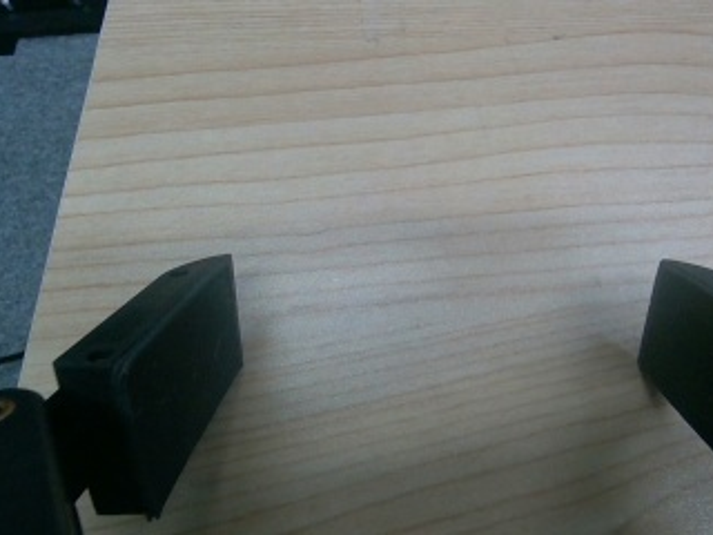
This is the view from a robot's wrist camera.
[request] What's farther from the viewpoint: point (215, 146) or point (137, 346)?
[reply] Given point (215, 146) and point (137, 346), the farther one from the lens is point (215, 146).
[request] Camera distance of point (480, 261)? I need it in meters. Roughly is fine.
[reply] In this image, the depth of point (480, 261) is roughly 0.11 metres.
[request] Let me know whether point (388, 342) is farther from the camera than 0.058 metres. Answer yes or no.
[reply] yes
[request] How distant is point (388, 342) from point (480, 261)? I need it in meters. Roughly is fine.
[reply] The distance separating point (480, 261) and point (388, 342) is roughly 0.03 metres.
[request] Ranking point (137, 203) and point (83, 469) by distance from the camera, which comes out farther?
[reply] Of the two, point (137, 203) and point (83, 469), the farther is point (137, 203).
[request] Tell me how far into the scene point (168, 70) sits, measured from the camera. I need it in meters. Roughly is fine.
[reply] The range from the camera to point (168, 70) is 0.15 metres.
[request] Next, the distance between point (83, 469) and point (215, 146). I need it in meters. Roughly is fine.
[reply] Point (83, 469) and point (215, 146) sit about 0.09 metres from each other.
